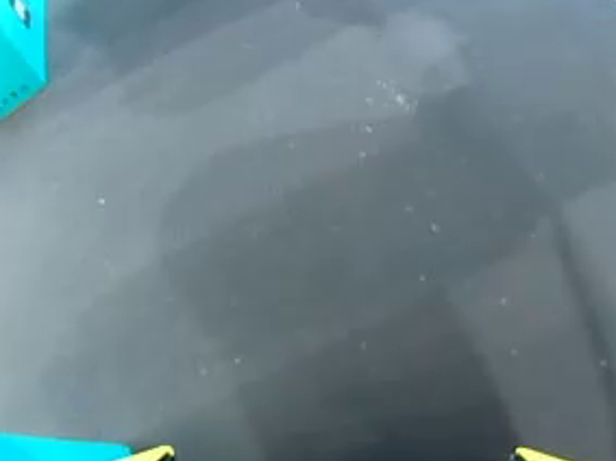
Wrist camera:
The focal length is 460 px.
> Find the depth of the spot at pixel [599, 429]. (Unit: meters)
0.236 m.
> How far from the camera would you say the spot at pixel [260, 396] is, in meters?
0.282 m.
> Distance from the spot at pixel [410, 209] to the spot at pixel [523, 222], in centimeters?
8.4 cm.
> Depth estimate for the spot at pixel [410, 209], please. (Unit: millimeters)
324 mm.
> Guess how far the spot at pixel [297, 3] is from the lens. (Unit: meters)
0.448 m.
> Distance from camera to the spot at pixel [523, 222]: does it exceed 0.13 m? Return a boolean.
True
